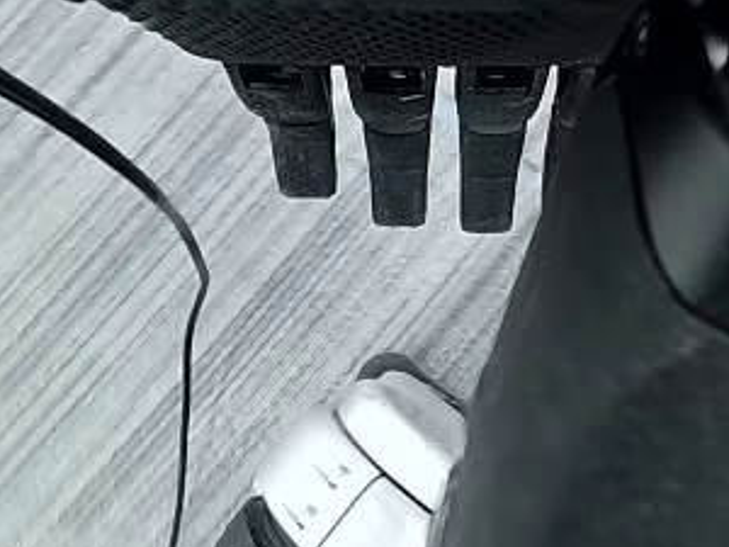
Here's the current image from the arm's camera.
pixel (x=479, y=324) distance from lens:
60.3 cm
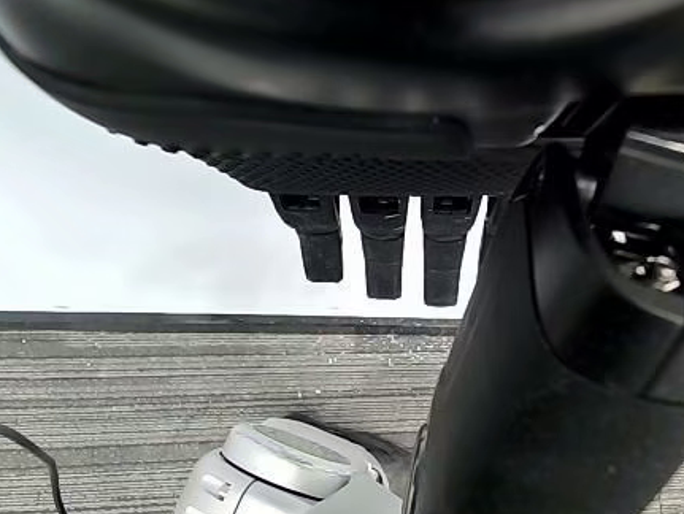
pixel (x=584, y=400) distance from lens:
5.8 cm
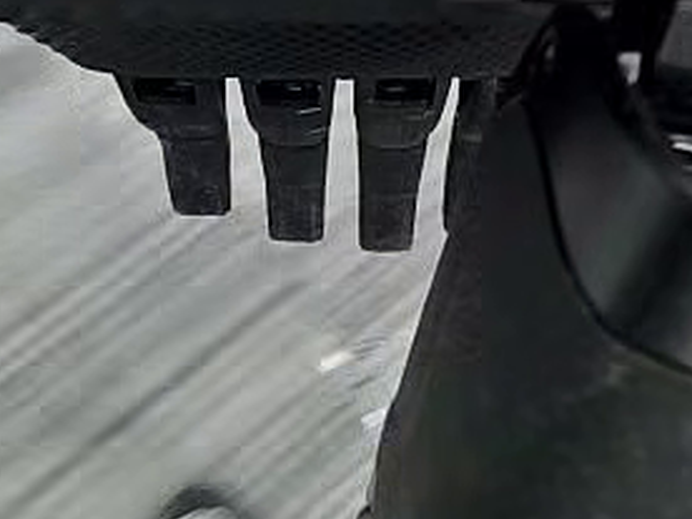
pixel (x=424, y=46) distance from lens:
8.8 cm
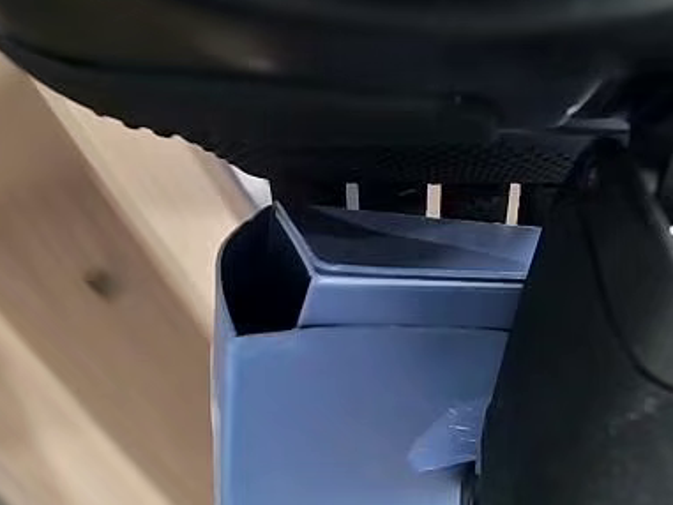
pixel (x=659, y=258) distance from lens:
5.2 cm
